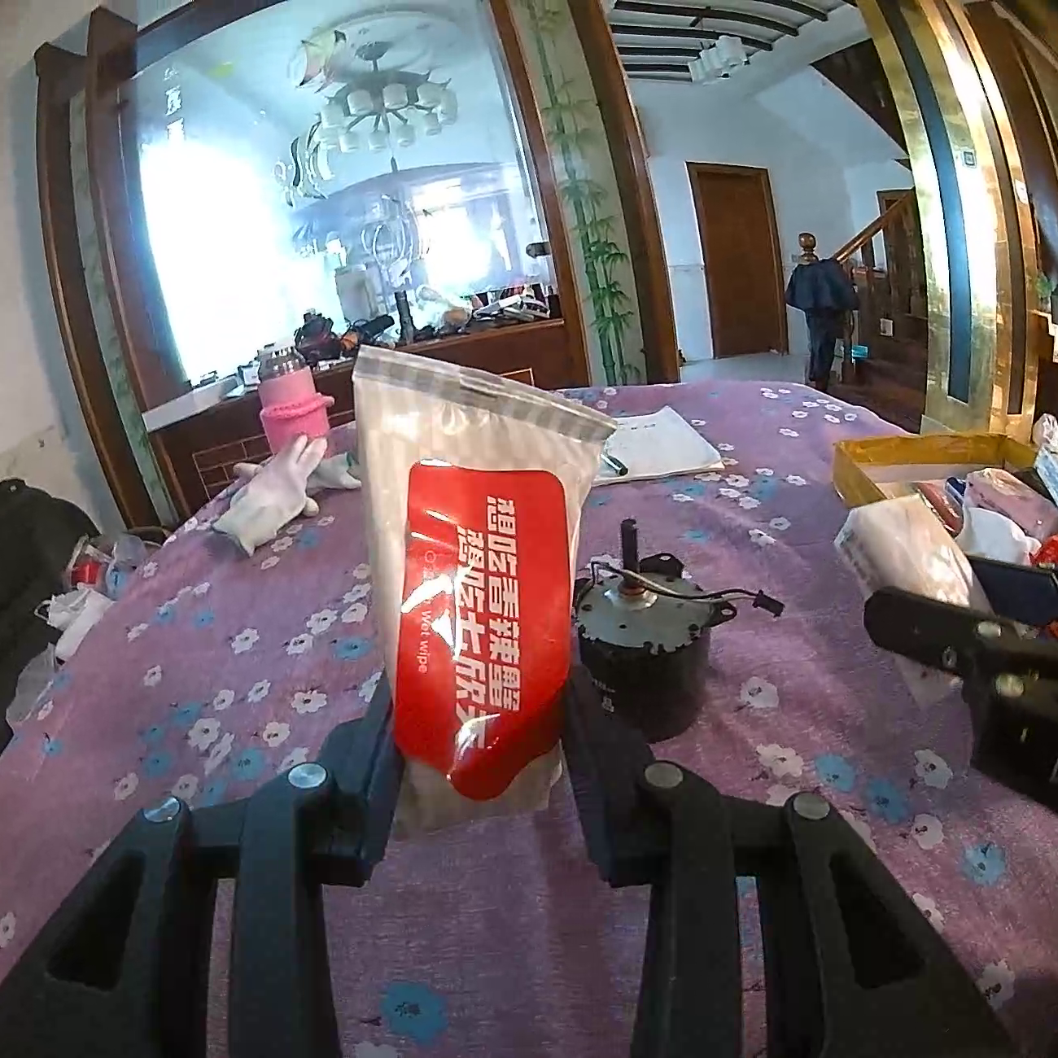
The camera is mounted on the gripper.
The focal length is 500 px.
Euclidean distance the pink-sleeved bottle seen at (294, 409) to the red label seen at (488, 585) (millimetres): 500
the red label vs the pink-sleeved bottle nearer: red label
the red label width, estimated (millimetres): 38
